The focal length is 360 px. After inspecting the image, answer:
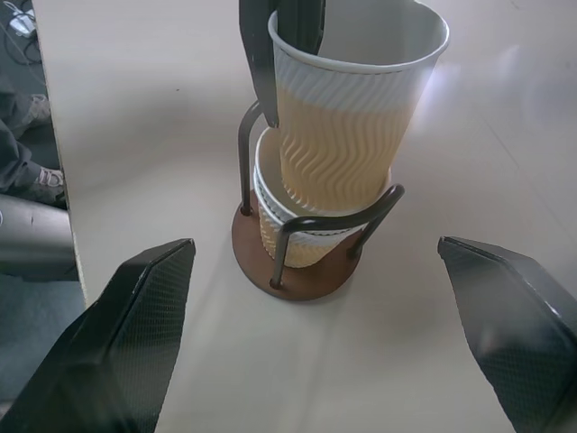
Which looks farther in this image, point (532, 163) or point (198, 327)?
point (532, 163)

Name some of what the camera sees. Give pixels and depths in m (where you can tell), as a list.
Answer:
- top paper cup [352,107]: 0.122 m
- wire cup holder [303,271]

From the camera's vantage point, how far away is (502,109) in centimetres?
37.3

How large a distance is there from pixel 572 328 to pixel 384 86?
0.276 feet

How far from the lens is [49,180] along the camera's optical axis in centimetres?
103.8

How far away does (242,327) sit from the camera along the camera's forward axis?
0.839 ft

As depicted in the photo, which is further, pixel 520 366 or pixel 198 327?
pixel 198 327

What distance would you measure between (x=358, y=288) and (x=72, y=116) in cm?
29.2

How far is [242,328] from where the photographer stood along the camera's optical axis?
0.838ft

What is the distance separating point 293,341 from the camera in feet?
0.837

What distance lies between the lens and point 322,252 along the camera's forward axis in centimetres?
21.7

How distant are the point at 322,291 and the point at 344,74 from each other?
0.182 m

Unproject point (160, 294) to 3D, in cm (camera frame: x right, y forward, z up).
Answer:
(-2.7, 7.7, -1.7)

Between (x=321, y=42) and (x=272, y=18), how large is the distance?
0.026 meters

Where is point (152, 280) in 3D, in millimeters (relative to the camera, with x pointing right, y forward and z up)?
(-27, 73, -13)

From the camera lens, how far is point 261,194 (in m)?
0.194

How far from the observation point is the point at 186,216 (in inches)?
11.38

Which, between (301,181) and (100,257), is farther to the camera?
(100,257)
